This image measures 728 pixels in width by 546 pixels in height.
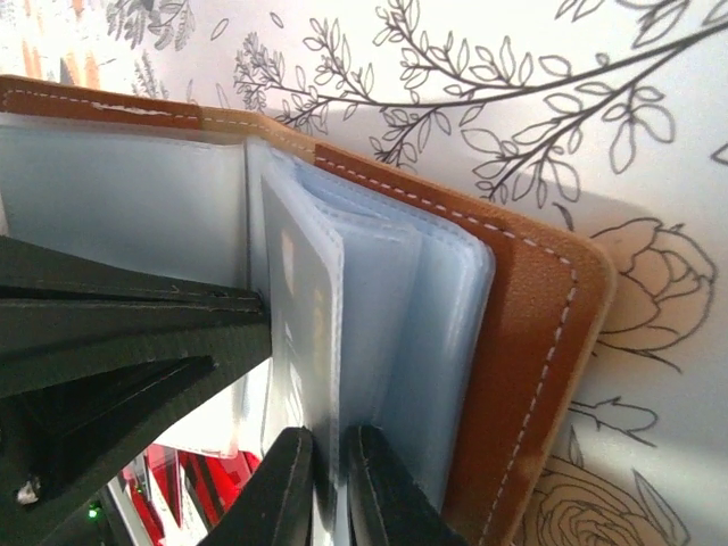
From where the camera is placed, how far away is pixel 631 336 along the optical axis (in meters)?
0.063

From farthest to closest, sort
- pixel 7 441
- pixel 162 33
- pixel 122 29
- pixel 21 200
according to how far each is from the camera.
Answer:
pixel 122 29 > pixel 162 33 > pixel 21 200 > pixel 7 441

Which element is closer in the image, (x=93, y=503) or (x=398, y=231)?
(x=398, y=231)

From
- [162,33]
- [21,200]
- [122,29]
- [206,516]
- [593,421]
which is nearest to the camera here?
[593,421]

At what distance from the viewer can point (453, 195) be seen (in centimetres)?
7.5

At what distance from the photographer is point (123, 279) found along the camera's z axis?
108mm

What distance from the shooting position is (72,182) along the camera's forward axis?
11.3cm

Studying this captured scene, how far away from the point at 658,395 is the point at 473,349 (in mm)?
24

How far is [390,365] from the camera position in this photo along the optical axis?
0.088 m

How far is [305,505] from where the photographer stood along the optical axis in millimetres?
77

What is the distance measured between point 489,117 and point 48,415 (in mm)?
119

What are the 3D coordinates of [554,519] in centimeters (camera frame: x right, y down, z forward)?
(2.9, 3.8, 7.7)

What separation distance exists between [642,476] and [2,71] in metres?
0.617

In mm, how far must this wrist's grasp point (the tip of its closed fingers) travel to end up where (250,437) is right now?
57

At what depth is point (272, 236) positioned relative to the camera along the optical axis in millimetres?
109

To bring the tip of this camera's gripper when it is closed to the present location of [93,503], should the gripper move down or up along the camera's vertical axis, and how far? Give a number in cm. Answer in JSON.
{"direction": "down", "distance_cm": 18.1}

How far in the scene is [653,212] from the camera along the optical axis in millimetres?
59

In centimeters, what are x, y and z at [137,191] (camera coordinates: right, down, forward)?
(-5.5, -2.0, 11.5)

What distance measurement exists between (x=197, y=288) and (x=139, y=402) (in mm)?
32

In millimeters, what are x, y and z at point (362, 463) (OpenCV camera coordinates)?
(0, 29, 75)

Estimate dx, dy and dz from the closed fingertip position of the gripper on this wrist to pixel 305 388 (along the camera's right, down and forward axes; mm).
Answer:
(-7, -11, 5)

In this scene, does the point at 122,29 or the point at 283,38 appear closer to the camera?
the point at 283,38

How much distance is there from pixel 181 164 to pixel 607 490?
0.345 ft

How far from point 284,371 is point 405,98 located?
2.60 inches

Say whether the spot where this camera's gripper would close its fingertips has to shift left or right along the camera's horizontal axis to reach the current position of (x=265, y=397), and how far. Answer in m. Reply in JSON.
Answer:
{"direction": "left", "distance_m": 0.022}

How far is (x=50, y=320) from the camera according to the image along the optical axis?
9.1 cm

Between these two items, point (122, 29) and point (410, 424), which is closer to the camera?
point (410, 424)
